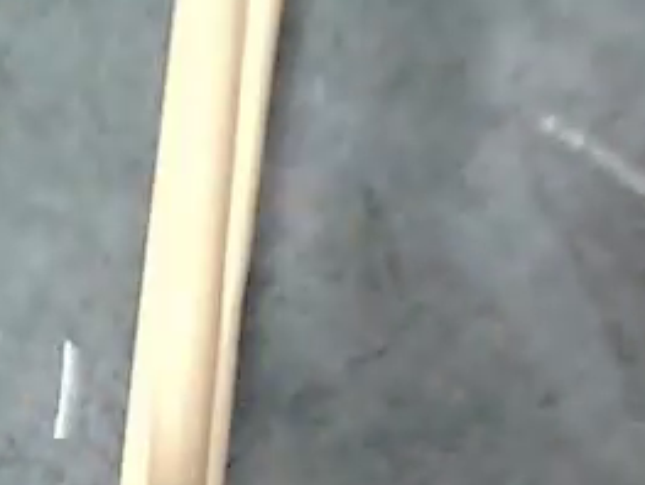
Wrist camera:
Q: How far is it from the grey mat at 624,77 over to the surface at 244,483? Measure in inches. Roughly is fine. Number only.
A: 3
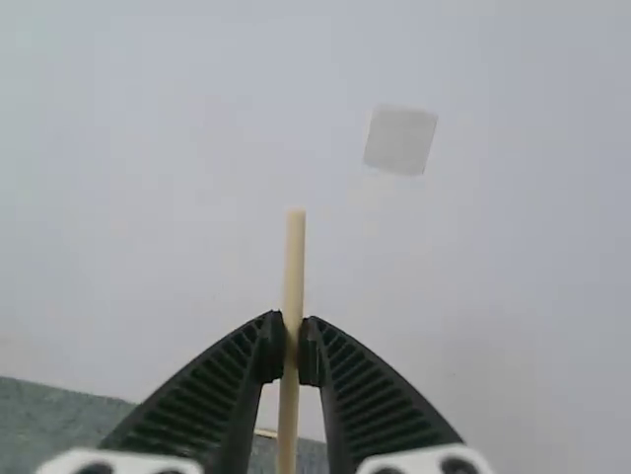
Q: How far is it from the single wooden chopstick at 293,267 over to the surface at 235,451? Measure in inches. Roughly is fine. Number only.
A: 2
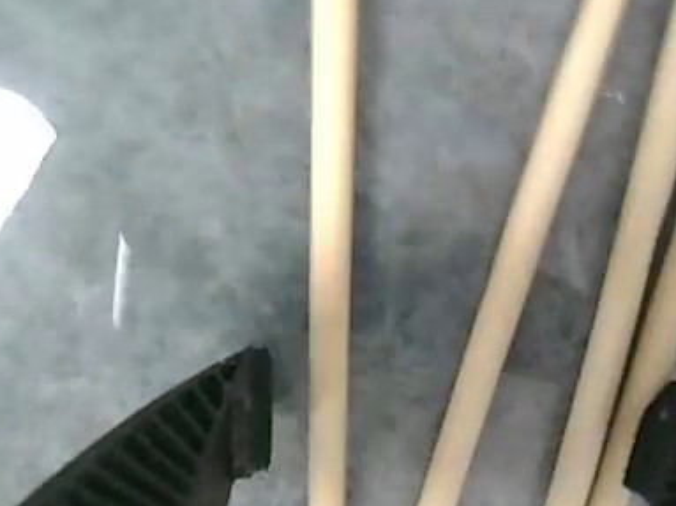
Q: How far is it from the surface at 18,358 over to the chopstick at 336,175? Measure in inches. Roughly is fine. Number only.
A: 2
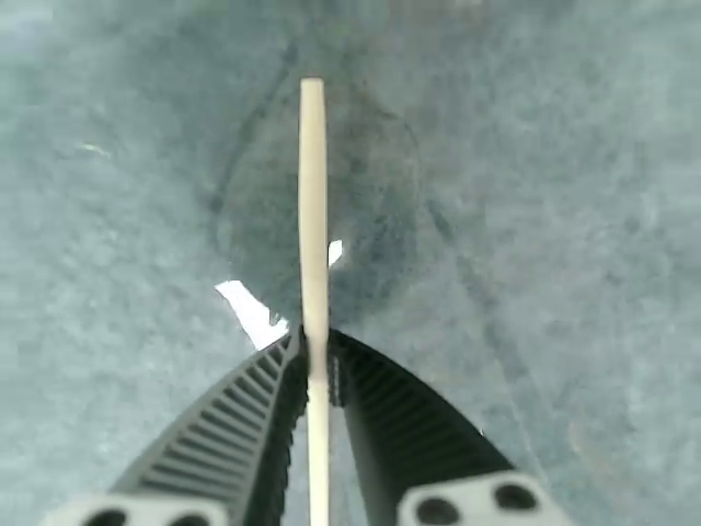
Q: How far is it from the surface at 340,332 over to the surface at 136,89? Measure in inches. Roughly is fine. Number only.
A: 3
